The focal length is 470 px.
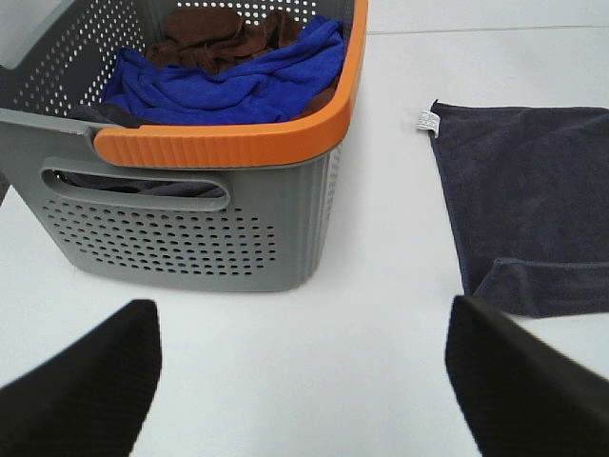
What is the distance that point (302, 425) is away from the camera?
338mm

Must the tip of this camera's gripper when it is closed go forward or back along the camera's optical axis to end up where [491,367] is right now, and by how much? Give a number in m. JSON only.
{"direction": "back", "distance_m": 0.023}

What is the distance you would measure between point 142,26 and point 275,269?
14.26 inches

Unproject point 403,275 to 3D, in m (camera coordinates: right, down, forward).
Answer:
(0.091, 0.061, 0.421)

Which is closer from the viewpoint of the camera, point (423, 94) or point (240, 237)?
point (240, 237)

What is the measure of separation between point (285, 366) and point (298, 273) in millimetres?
73

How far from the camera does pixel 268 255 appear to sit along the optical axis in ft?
1.171

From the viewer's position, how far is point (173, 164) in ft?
0.879

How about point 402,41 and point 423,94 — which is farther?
point 402,41

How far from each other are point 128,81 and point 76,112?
0.293 ft

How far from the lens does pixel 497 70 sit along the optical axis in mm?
642

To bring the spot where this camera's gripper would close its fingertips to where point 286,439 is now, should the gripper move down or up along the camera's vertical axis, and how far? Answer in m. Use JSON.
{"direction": "down", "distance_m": 0.130}

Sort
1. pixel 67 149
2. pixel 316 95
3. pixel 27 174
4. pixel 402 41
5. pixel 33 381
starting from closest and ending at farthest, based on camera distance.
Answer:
pixel 33 381
pixel 67 149
pixel 27 174
pixel 316 95
pixel 402 41

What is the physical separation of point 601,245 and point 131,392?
1.530 feet

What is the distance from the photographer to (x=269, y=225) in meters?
0.328

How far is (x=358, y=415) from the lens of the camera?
342 millimetres

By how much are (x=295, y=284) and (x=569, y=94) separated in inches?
17.90

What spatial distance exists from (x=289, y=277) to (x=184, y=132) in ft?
0.567

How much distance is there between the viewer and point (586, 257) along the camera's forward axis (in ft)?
1.423

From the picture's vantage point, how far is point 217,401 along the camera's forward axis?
34.8 centimetres

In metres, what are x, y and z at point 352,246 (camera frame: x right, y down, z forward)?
(0.047, 0.036, 0.442)

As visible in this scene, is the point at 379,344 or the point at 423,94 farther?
the point at 423,94

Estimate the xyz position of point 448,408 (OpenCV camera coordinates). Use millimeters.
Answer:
(107, 147, 346)

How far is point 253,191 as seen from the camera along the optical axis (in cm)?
29.7

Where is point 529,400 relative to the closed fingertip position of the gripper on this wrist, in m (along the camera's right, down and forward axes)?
(0.040, 0.002, -0.037)

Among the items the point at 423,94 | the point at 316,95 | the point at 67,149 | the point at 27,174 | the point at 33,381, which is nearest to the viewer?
the point at 33,381

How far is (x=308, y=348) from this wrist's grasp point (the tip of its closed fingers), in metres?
0.267
